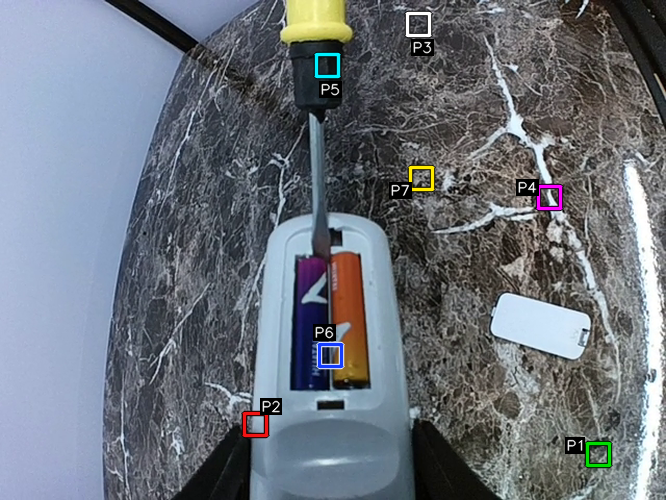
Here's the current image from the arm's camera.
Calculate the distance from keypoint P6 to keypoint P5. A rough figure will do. 8 centimeters
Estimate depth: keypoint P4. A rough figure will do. 20 centimeters
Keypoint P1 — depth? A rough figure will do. 14 centimeters
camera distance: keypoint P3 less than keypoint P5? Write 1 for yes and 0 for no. 0
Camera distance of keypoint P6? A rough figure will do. 10 centimeters
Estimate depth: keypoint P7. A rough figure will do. 26 centimeters
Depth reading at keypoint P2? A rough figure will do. 9 centimeters
